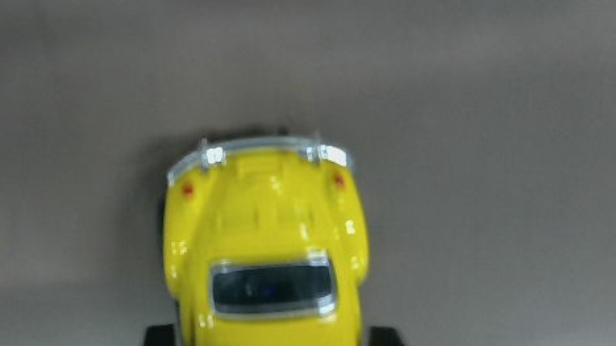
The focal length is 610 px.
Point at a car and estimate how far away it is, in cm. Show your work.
Pixel: (263, 217)
Edges: (173, 296), (357, 296)
Apparent size = 357 - 173 = 184 px
Physical size ~ 4.1 cm
Distance from the camera = focal length * physical size / apparent size = 610 * 4.1 / 184 = 13.6 cm
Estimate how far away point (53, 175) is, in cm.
15.4
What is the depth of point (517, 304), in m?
0.177
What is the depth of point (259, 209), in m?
0.134
